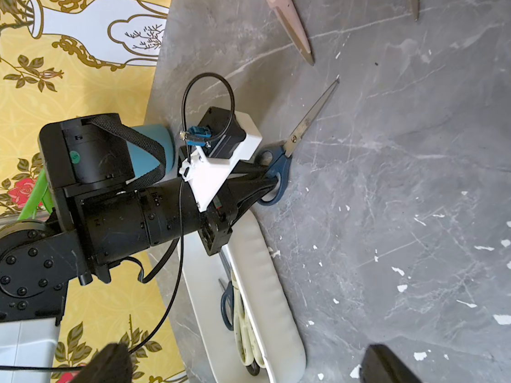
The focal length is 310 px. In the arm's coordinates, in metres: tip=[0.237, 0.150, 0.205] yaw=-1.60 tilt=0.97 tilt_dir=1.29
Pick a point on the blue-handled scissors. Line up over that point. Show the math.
Blue-handled scissors: pixel (281, 152)
Where the gripper would land: (490, 219)
Gap right in the image ≈ -0.193 m
Gap up in the image ≈ 0.017 m
Image right, in the arm's axes = (cos(yaw), sin(yaw)) = (cos(-1.60), sin(-1.60)) = (-0.029, -1.000)
Image up, in the arm's axes = (-sin(yaw), cos(yaw)) = (1.000, -0.029)
Move = gap right × image right + gap up × image up = -0.193 × (-0.029, -1.000) + 0.017 × (1.000, -0.029) = (0.023, 0.193) m
Target = tip + move = (0.237, 0.150) + (0.023, 0.193) = (0.260, 0.343) m
Distance to move = √(0.023² + 0.193²) = 0.194 m
Already lined up (within 0.02 m)? 0.194 ≥ 0.02, so no
